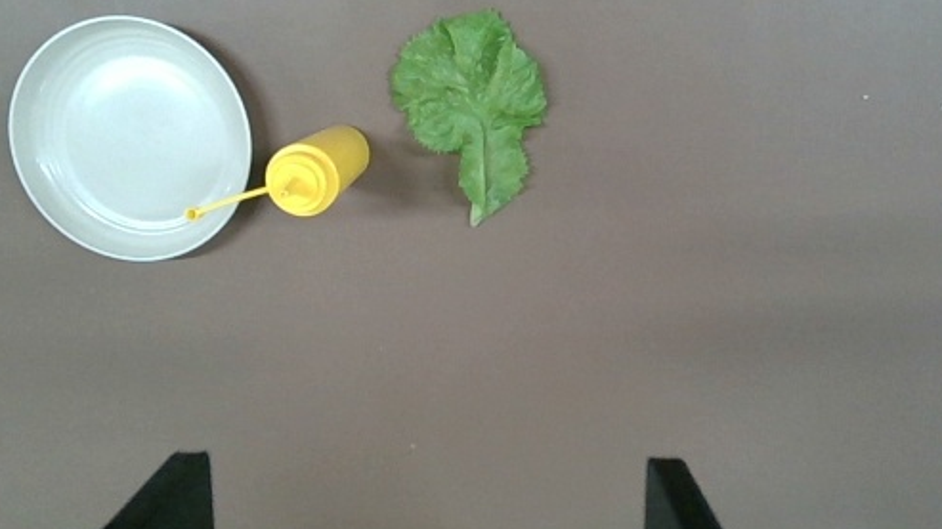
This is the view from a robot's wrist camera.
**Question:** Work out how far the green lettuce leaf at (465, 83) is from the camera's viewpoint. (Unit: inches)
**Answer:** Maybe 23.2 inches.

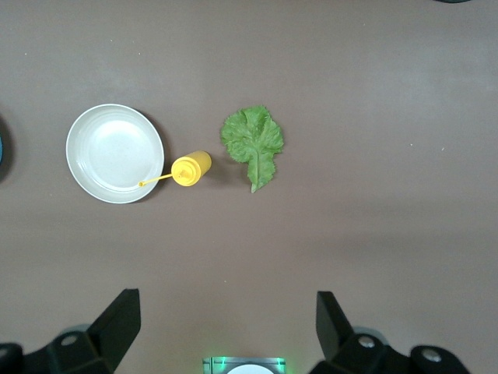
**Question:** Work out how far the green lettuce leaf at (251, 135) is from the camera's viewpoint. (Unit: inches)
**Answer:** Maybe 23.4 inches.

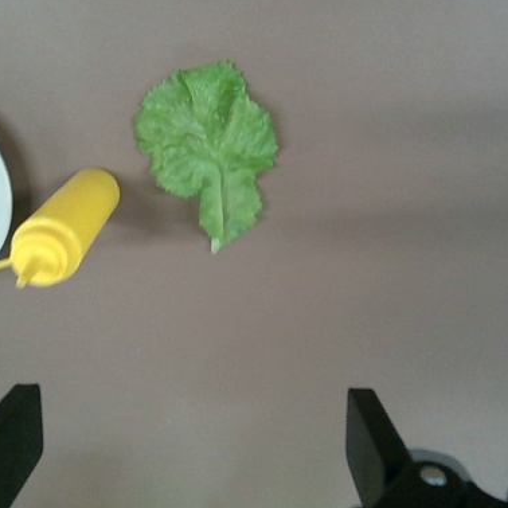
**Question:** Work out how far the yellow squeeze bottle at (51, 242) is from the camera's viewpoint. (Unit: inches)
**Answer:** Maybe 13.4 inches.

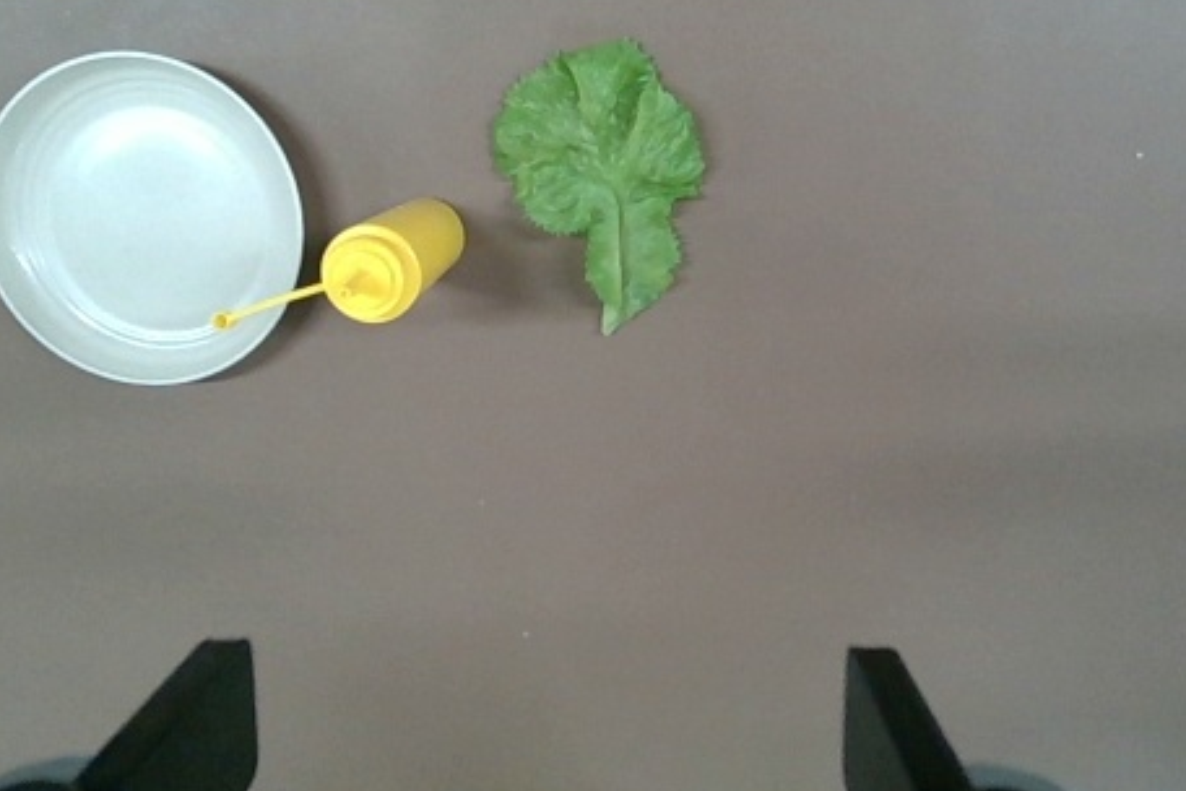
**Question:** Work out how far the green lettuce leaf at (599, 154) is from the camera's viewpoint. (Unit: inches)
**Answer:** Maybe 23.2 inches.

